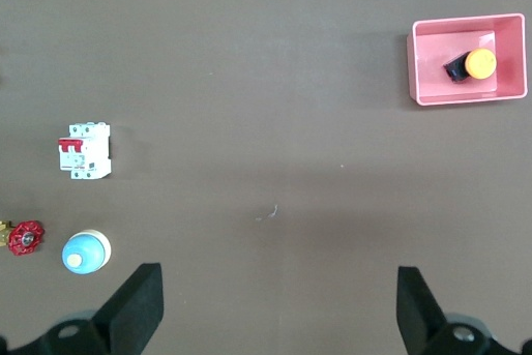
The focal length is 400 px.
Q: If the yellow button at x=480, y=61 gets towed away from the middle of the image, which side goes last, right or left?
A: left
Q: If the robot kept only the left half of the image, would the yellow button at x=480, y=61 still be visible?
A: no
